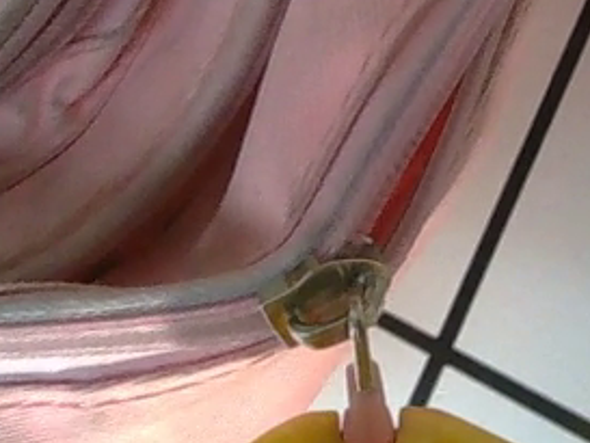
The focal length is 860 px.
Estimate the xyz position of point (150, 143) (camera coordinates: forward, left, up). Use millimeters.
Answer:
(130, 22, 12)

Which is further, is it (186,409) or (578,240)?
(578,240)

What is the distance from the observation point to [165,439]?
117mm

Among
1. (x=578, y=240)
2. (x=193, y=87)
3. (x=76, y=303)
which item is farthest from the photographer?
(x=578, y=240)

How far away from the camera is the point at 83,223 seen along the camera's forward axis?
0.423 feet

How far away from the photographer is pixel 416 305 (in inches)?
7.29

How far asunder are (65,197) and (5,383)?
0.112 feet

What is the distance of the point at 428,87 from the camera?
105 millimetres

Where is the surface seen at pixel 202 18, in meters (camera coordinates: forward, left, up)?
(0.132, 0.014, 0.032)

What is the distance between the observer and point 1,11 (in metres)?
0.126

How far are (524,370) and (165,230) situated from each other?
0.272 ft

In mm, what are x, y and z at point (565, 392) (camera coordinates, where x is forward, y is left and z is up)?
(169, -54, -34)

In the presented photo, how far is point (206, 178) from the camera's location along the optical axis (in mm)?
132

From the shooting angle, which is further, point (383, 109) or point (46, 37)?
point (46, 37)

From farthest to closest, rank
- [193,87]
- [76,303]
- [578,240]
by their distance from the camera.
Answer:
[578,240] → [193,87] → [76,303]

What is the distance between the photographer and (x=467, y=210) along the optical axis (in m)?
0.181

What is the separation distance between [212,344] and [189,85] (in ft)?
0.149

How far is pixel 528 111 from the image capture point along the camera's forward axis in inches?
6.96

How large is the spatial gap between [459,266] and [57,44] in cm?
9.4

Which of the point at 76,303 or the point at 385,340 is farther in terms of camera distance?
the point at 385,340

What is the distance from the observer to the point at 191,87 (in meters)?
0.129
